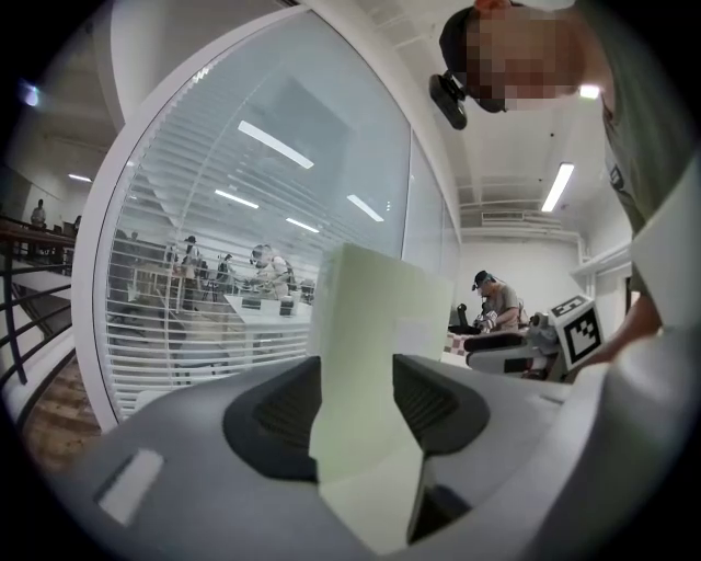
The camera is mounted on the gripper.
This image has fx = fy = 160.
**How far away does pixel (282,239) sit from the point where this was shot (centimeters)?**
Looking through the camera, pixel (282,239) is about 40.9 cm away.

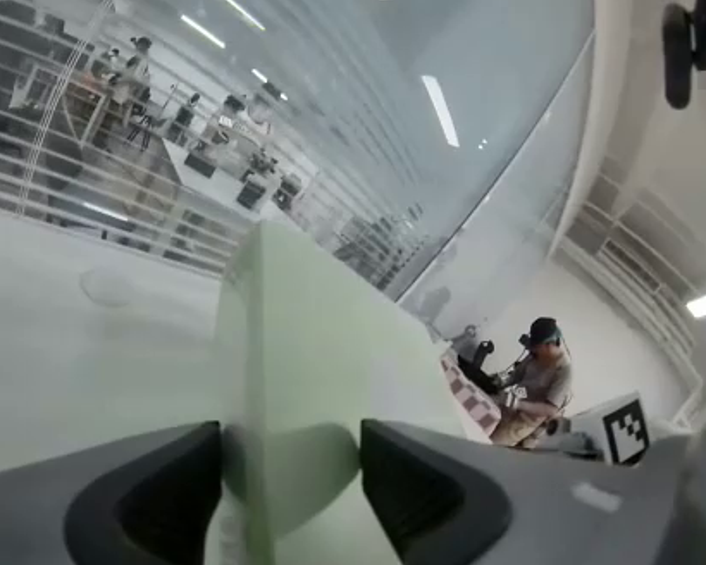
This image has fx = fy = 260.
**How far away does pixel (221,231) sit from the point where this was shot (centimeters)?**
Looking through the camera, pixel (221,231) is about 34.8 cm away.

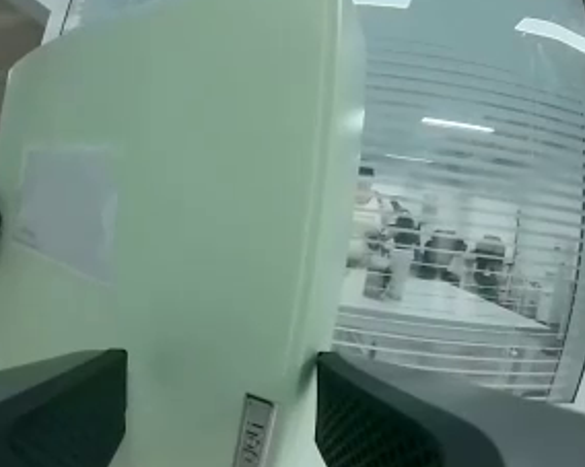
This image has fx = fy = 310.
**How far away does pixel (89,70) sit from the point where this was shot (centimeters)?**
Looking through the camera, pixel (89,70) is about 9.5 cm away.

